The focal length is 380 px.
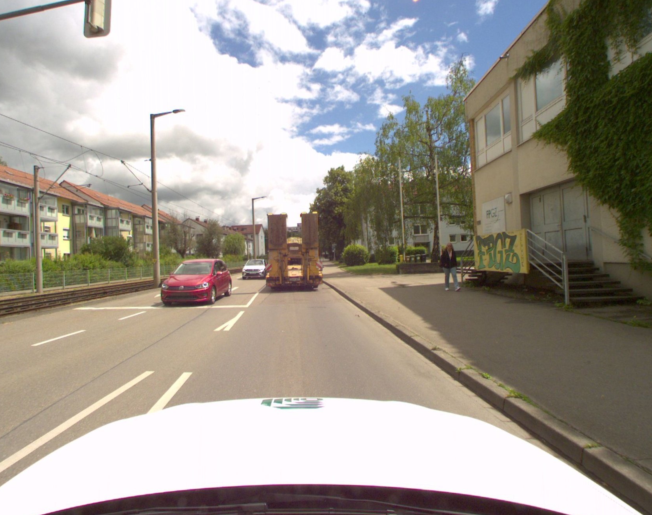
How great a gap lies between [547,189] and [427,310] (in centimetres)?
626

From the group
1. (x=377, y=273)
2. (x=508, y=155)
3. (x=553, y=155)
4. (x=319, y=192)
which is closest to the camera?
(x=553, y=155)

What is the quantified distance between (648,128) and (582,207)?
3.40 metres

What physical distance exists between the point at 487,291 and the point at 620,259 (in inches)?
155

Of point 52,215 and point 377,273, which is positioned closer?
point 377,273

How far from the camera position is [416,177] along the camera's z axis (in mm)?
30246

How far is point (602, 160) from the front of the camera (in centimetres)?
950

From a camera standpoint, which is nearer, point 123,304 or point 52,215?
point 123,304

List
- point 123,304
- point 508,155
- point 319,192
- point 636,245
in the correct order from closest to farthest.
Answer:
point 636,245, point 123,304, point 508,155, point 319,192

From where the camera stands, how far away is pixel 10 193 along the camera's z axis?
30217 millimetres

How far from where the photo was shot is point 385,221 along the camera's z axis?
2966cm

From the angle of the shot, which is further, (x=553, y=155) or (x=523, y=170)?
(x=523, y=170)

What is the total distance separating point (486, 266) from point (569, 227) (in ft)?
8.03

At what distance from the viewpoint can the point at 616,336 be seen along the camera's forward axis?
6.26 m

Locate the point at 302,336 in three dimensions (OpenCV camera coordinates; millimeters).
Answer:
(-513, 1539, 7549)

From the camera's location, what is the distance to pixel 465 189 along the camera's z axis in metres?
28.1

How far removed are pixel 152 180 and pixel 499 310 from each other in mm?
18018

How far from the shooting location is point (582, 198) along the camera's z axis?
1125cm

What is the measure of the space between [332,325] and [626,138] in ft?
24.4

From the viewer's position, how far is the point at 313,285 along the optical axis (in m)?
16.8

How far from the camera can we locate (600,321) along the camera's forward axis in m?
7.28

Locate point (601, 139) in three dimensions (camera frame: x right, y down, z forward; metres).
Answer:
(6.24, -2.69, 9.46)

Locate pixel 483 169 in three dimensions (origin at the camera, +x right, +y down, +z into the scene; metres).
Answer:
(6.49, -3.69, 16.85)
